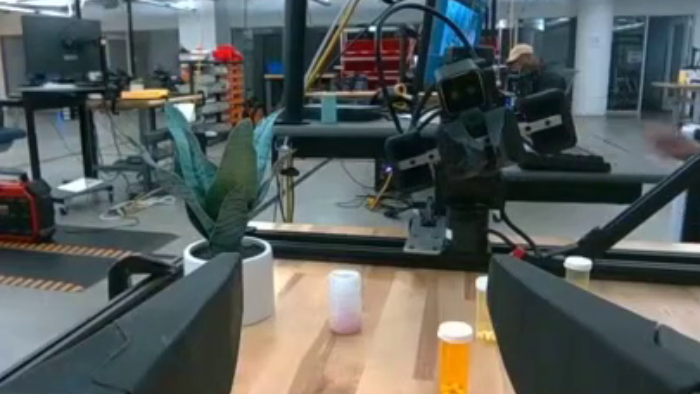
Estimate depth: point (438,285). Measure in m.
about 0.541 meters
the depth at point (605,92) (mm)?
about 4084 millimeters
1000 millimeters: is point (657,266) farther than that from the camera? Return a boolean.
false
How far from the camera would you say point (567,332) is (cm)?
about 8.1 centimeters
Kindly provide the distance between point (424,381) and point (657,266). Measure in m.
about 0.293 meters
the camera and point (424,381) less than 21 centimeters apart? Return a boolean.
false
